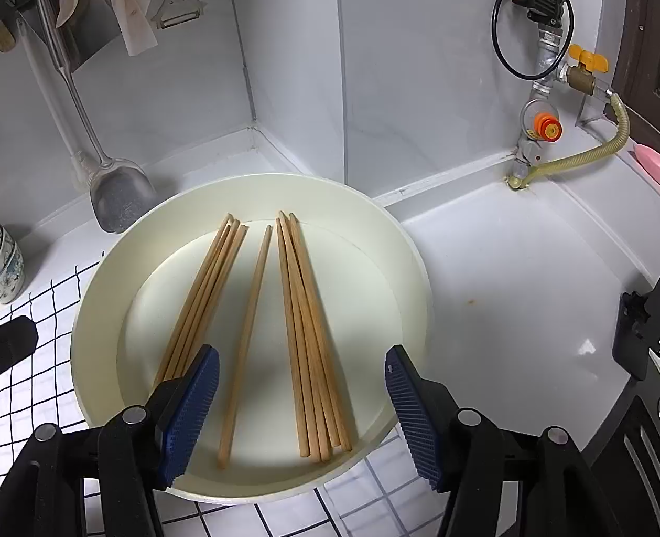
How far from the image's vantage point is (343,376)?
0.238m

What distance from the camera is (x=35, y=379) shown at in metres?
0.242

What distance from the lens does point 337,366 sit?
24.2cm

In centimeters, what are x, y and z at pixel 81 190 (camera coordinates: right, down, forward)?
(-37.1, -12.3, 37.1)

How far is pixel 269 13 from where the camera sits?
0.264m

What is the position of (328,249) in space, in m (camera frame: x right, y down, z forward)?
(-0.001, -0.018, 0.316)

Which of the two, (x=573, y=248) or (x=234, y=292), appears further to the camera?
(x=573, y=248)

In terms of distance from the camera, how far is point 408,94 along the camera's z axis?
0.867ft

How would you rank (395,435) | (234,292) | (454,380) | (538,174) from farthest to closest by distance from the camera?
(538,174) → (234,292) → (454,380) → (395,435)

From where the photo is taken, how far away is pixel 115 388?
8.63 inches

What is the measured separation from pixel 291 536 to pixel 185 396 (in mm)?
189

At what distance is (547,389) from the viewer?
24.0 cm

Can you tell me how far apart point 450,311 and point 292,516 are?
0.757 feet

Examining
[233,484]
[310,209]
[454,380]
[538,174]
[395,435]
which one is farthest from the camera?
[538,174]

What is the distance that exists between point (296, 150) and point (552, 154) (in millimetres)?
341

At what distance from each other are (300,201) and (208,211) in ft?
0.325

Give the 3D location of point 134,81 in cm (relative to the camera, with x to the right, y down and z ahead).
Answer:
(-26.1, -26.2, 32.8)

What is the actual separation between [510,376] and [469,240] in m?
0.166

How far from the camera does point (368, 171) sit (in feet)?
1.016

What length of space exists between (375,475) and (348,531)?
1.97 inches

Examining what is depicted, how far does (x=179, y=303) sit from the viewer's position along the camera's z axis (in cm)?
28.3

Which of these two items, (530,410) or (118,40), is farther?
(118,40)

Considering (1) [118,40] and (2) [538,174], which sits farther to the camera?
(2) [538,174]
